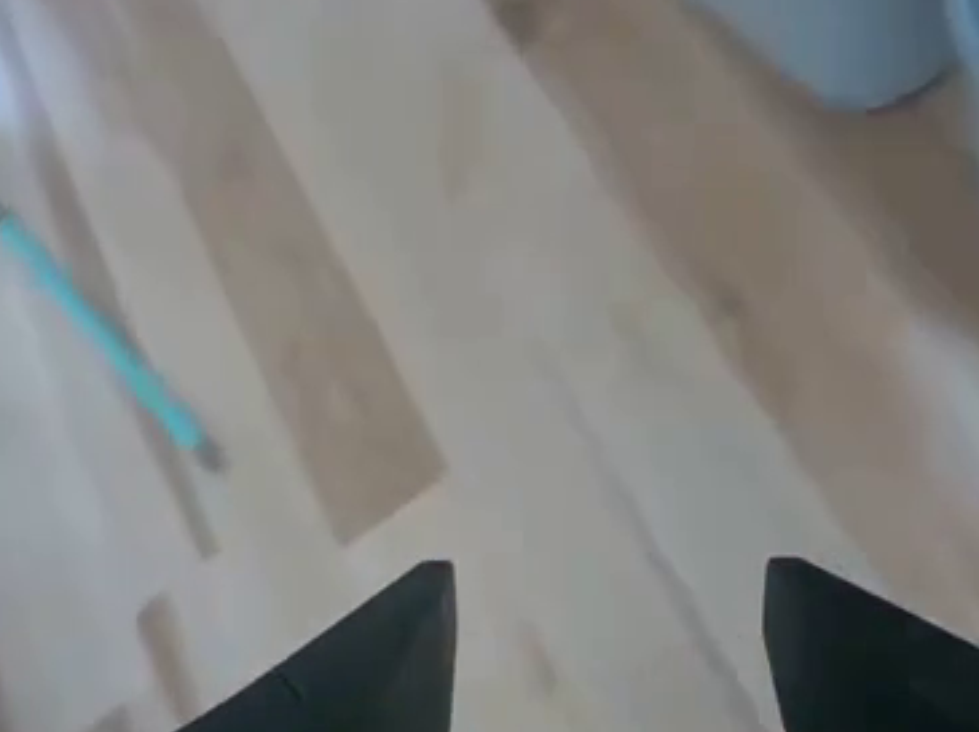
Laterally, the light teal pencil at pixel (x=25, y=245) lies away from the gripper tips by 22.0 cm to the left.
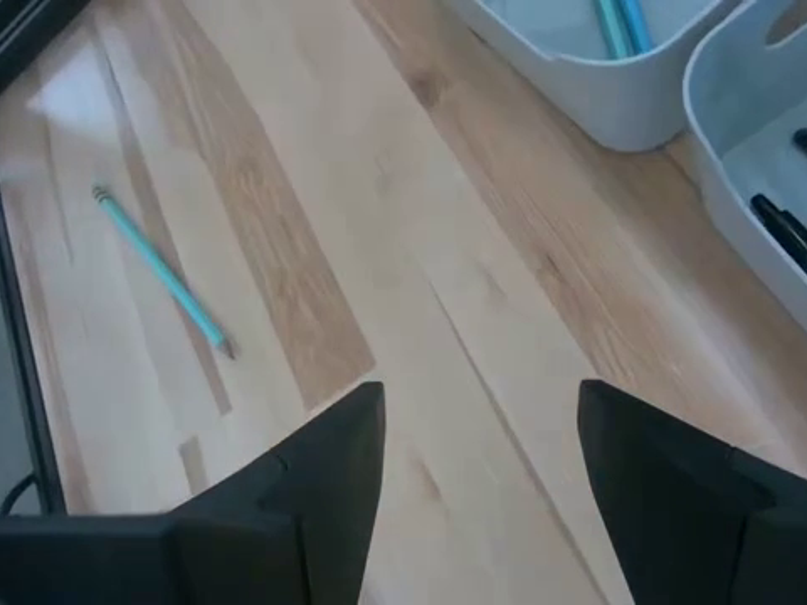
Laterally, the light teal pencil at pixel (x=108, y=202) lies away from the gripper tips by 23.2 cm to the left.
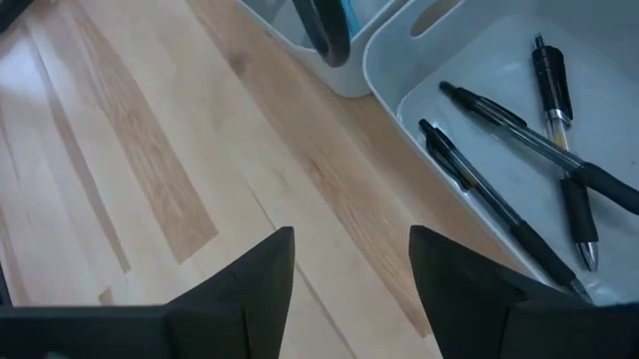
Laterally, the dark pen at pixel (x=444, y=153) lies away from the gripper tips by 7.1 cm to the right.
